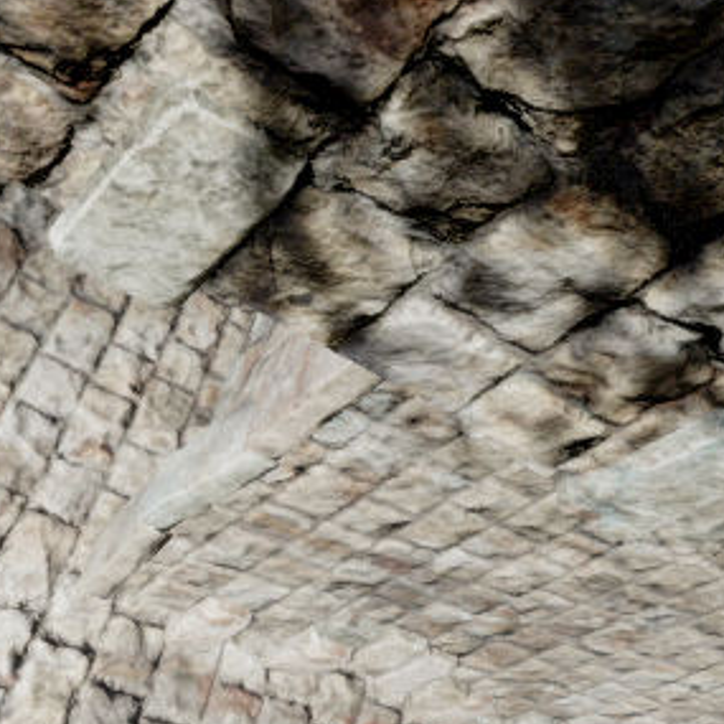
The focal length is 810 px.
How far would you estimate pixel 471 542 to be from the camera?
578 centimetres

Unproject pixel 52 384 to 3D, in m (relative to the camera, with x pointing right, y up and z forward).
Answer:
(-2.54, -0.11, 7.76)

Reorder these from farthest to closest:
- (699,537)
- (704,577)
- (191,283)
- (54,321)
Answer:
1. (54,321)
2. (704,577)
3. (699,537)
4. (191,283)

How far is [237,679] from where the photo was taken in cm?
766

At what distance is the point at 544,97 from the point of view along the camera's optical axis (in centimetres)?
158

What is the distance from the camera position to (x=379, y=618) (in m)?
6.84

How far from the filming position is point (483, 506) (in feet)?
17.7

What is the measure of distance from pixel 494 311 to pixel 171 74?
95 cm

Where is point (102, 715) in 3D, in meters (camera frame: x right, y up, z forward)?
(-1.77, -2.46, 7.03)

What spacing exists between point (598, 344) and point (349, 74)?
1.01 m

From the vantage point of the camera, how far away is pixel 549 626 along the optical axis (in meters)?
6.68

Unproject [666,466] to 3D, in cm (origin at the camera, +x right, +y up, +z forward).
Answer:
(93, -32, 246)

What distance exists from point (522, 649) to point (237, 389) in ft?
11.5

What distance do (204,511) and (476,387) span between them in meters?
3.79

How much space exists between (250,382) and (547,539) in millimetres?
3533

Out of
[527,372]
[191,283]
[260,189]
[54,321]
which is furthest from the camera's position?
[54,321]

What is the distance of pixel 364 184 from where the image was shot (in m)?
1.84

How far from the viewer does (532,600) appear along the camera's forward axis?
637 cm

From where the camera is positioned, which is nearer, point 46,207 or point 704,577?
point 704,577

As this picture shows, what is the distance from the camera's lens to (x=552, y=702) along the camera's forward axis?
311 inches

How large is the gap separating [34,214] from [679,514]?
7177 millimetres

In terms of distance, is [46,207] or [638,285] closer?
[638,285]

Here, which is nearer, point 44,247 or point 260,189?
point 260,189
